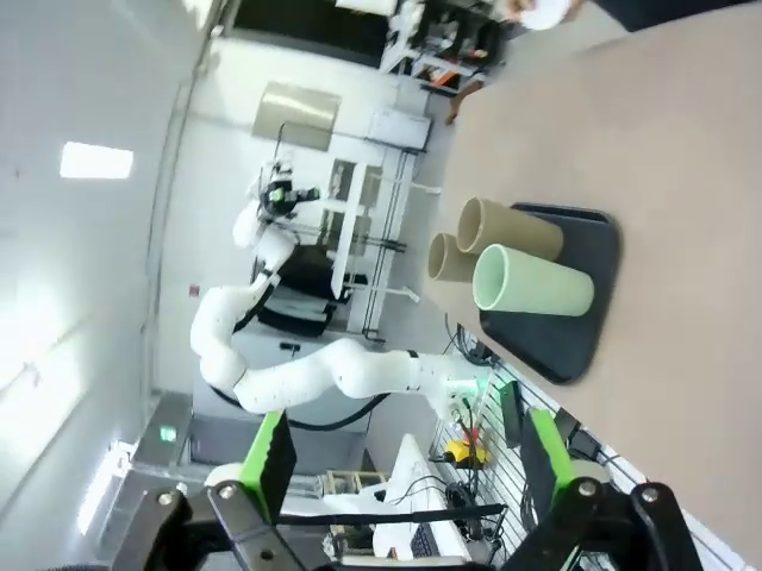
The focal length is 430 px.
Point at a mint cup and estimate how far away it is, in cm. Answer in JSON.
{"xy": [519, 282], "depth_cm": 51.5}
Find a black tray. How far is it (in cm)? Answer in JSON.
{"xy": [556, 345], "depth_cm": 62.8}
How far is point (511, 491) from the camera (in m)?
0.885
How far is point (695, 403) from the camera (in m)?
0.364
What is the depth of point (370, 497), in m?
1.319
